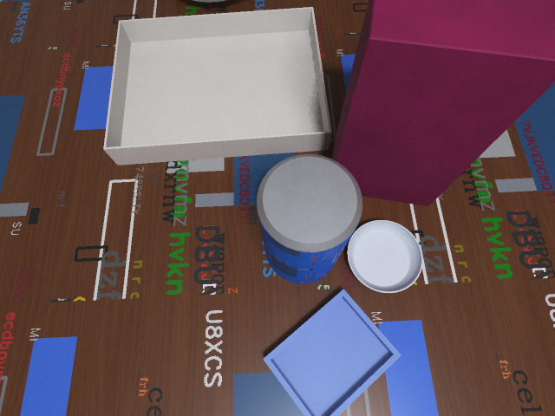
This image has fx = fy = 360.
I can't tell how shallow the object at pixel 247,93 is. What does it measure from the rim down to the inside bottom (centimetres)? 3 cm
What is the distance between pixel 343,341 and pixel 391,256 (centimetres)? 9 cm
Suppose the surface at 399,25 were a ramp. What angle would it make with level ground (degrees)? 0°
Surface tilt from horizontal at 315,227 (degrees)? 0°
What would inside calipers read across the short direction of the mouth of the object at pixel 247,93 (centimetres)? 16 cm
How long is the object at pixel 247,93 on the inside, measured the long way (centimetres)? 21 cm
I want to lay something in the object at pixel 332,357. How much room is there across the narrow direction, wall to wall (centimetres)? 6 cm
